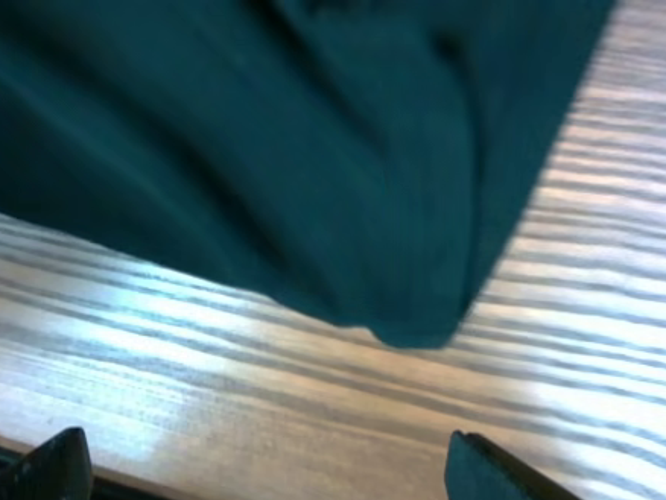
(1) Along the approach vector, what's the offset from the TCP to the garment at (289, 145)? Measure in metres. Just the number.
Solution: 0.10
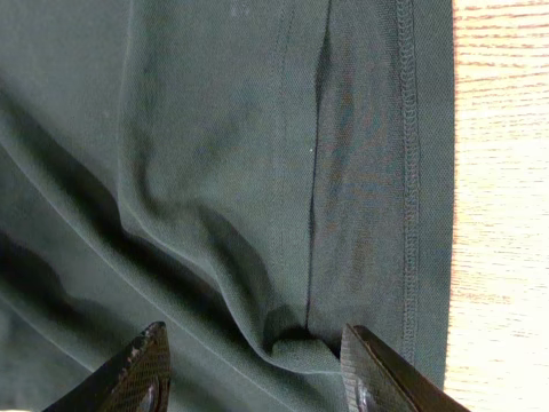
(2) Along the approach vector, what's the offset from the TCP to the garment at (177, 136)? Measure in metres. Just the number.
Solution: 0.11
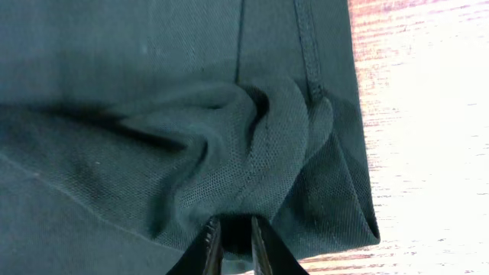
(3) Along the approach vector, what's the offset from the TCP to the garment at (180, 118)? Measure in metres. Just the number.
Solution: 0.03
